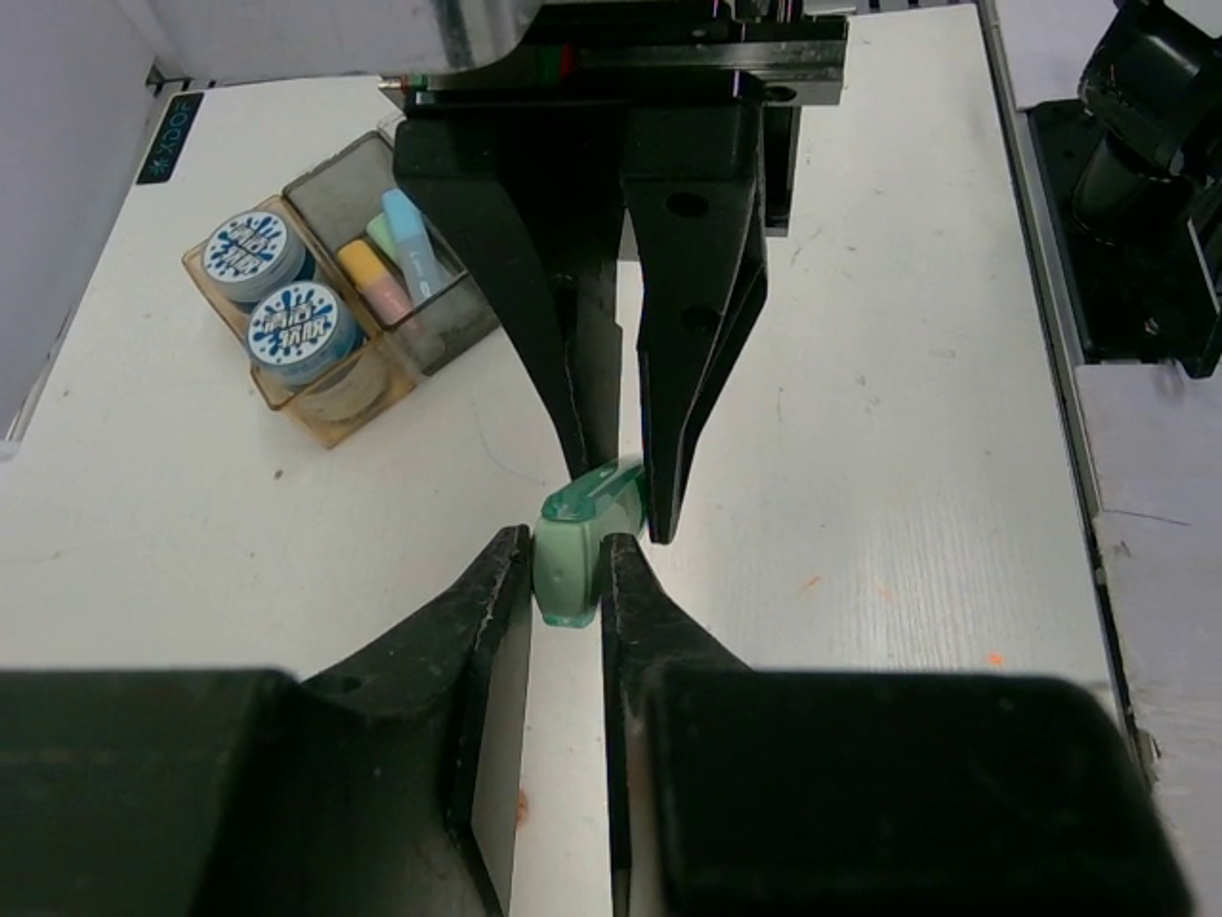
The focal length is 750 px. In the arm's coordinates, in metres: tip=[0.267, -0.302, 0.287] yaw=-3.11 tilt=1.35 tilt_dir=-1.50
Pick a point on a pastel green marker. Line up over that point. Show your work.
Pastel green marker: pixel (600, 505)
Where the gripper would land: (569, 549)
Offset right in the image ~ 0.006 m
Offset up in the image ~ 0.010 m
Image right, in the arm's axes = (cos(yaw), sin(yaw)) = (cos(-3.11), sin(-3.11)) = (-1.000, -0.032)
Image up, in the arm's axes = (-sin(yaw), cos(yaw)) = (0.032, -1.000)
Move = offset right * image right + offset up * image up = 0.006 * (-1.000, -0.032) + 0.010 * (0.032, -1.000) = (-0.006, -0.010) m
Goal = tip + move = (0.267, -0.302) + (-0.006, -0.010) = (0.261, -0.312) m
Length of the move = sqrt((-0.006)**2 + (-0.010)**2) = 0.012 m
Lined up already (within 0.02 m)? 0.012 < 0.02, so yes
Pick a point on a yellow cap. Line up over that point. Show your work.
Yellow cap: pixel (363, 266)
Where the gripper would land: (569, 549)
Offset right in the image ~ -0.209 m
Offset up in the image ~ 0.310 m
Image right, in the arm's axes = (cos(yaw), sin(yaw)) = (cos(-3.11), sin(-3.11)) = (-1.000, -0.032)
Image up, in the arm's axes = (-sin(yaw), cos(yaw)) = (0.032, -1.000)
Move = offset right * image right + offset up * image up = -0.209 * (-1.000, -0.032) + 0.310 * (0.032, -1.000) = (0.219, -0.303) m
Goal = tip + move = (0.267, -0.302) + (0.219, -0.303) = (0.486, -0.605) m
Length of the move = sqrt(0.219**2 + (-0.303)**2) = 0.374 m
Lined up already (within 0.02 m)? 0.374 >= 0.02, so no
